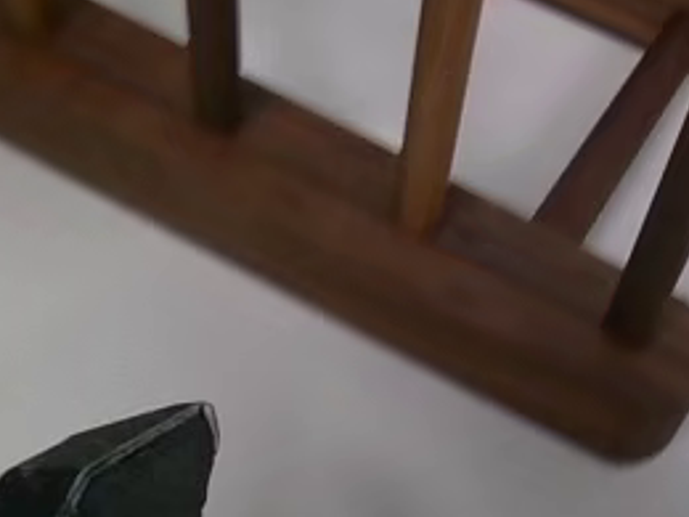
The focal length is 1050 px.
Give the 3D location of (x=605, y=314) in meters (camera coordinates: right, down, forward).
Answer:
(0.041, 0.009, 0.161)

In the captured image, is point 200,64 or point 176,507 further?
point 200,64

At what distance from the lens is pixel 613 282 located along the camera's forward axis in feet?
0.551

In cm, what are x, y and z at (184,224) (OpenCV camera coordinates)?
(-2.7, -0.5, 18.3)

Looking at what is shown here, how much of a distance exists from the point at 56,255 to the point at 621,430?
97mm

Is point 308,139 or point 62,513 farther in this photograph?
point 308,139

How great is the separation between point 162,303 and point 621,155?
0.089 meters

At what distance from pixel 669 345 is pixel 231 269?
7.4 cm

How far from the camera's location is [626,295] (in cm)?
15.4

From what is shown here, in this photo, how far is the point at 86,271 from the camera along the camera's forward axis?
18.0 centimetres

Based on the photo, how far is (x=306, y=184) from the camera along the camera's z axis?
176 mm

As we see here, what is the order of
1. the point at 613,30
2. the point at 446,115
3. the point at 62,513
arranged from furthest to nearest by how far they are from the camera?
1. the point at 613,30
2. the point at 446,115
3. the point at 62,513

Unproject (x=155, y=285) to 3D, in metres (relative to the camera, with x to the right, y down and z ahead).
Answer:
(-0.031, 0.005, 0.179)

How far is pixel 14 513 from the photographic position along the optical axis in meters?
0.073

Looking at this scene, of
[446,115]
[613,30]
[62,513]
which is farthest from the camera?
[613,30]

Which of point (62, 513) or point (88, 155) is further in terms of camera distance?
point (88, 155)

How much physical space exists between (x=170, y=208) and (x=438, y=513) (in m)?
0.069

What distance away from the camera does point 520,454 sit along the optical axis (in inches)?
6.33

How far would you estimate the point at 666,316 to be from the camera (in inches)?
6.39

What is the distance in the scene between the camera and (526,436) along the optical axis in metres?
0.163

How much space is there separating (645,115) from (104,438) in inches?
5.85

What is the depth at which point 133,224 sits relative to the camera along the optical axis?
0.617 feet

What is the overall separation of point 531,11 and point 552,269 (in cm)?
9.0
